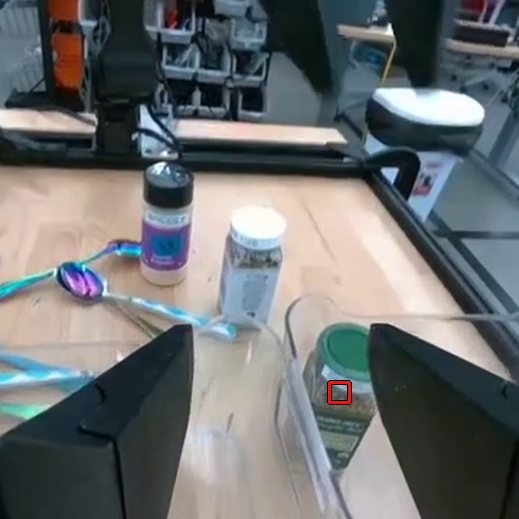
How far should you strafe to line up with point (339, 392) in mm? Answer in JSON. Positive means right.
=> {"right_mm": 50}
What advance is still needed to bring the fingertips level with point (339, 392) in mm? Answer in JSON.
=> {"value_mm": 130}
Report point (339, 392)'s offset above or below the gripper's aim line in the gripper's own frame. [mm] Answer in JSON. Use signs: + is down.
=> {"down_mm": 110}
